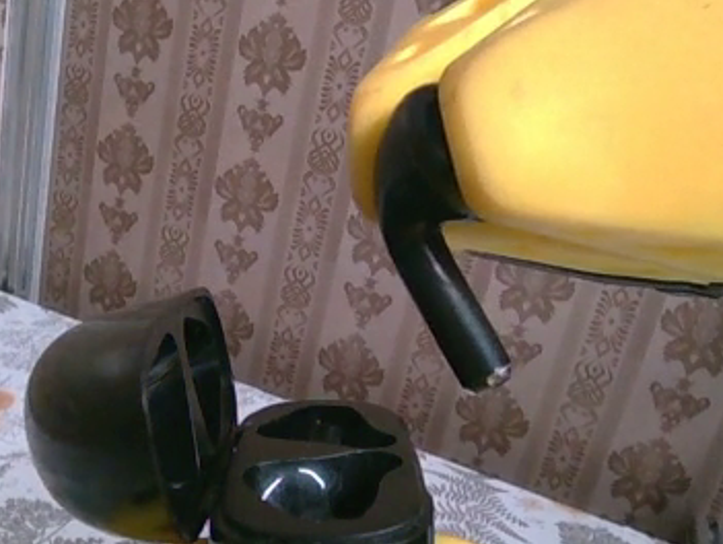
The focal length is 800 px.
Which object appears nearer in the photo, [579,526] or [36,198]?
[579,526]

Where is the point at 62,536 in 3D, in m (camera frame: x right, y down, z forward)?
(-0.189, 0.168, 0.491)

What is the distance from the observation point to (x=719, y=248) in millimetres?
79

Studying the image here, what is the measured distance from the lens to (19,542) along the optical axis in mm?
476

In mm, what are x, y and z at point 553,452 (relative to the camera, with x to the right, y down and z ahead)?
(172, 163, 733)

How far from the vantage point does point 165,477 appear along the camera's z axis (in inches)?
2.73

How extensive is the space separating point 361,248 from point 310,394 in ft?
0.531

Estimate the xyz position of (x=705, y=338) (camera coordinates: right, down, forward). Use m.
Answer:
(0.279, 0.055, 0.670)

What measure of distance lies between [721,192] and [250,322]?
746 millimetres

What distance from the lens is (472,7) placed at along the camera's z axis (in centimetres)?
10.8

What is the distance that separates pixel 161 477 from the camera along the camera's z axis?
6.8cm

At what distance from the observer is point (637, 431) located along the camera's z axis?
2.312 ft

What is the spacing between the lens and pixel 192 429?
0.079 meters

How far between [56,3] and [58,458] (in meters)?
0.821

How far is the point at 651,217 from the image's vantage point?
0.255 feet

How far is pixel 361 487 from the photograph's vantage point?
0.083m

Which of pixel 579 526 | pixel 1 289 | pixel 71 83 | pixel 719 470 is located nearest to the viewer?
pixel 579 526

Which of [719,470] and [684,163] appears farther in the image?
[719,470]

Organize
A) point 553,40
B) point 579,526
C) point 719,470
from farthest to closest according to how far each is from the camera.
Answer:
point 719,470 > point 579,526 > point 553,40

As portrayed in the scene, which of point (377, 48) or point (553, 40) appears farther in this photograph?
point (377, 48)

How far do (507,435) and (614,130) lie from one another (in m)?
0.696

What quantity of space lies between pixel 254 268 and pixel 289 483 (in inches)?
28.29

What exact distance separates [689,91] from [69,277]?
0.872 m
